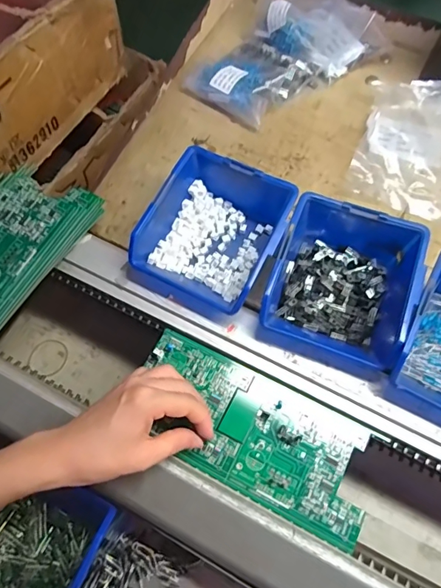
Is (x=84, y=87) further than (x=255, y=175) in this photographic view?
Yes

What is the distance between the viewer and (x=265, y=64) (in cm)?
50.0

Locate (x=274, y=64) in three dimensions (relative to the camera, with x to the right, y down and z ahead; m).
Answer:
(0.061, -0.261, 0.499)

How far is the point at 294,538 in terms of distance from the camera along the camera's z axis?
0.334 m

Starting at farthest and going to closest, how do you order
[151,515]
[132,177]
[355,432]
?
1. [132,177]
2. [355,432]
3. [151,515]

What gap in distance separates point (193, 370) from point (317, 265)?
0.157 metres

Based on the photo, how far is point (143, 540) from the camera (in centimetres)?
37.8

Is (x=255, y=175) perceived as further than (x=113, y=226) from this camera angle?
No

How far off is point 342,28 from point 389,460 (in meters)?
0.494

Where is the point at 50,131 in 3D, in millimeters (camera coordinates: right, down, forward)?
(-211, -202, 544)

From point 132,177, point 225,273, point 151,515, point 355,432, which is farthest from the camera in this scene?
point 132,177

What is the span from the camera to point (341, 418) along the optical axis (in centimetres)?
38.1

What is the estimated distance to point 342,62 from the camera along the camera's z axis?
0.518 meters

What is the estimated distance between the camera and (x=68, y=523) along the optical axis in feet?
1.237

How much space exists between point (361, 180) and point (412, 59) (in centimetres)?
19.5

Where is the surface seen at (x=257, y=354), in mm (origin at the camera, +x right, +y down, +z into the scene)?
(33, 55, 397)

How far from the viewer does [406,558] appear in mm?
428

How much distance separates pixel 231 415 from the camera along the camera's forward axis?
0.382 meters

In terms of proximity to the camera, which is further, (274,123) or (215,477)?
(274,123)

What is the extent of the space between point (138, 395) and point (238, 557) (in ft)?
0.472

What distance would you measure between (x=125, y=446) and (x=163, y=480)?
5.7 centimetres

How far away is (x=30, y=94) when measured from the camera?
48.2 cm

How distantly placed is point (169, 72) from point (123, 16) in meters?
1.701
